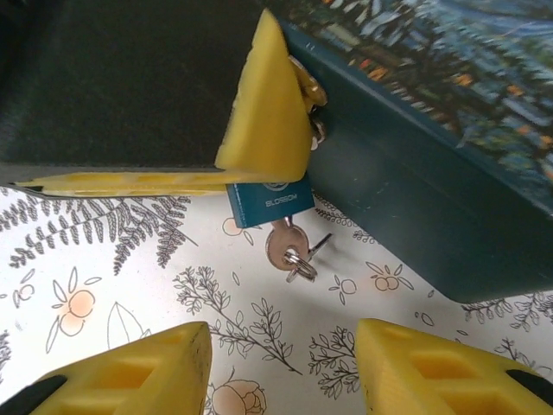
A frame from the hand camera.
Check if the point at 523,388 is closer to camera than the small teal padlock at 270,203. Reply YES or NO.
YES
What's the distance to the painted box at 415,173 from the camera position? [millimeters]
80 mm
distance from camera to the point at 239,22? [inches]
2.6 in
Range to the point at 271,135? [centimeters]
7.3 cm
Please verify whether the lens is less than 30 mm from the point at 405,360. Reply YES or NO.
NO
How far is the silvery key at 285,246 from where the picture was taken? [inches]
5.1 in
